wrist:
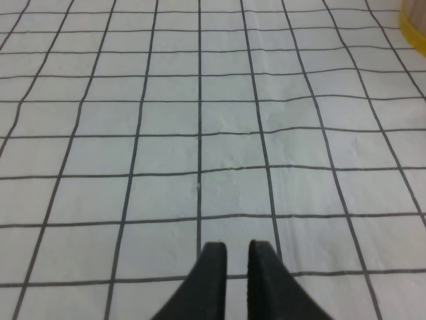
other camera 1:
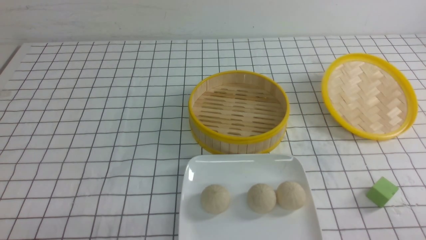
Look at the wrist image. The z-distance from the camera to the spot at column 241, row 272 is 23.2cm.
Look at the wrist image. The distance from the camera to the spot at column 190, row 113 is 32.9cm.
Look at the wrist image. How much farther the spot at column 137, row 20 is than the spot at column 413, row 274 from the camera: 20.0cm.
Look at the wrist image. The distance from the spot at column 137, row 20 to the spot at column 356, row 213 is 30.5cm.
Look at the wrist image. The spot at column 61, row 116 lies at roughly 32.5cm from the camera.
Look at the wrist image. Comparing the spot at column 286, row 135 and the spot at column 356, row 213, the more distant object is the spot at column 286, row 135.
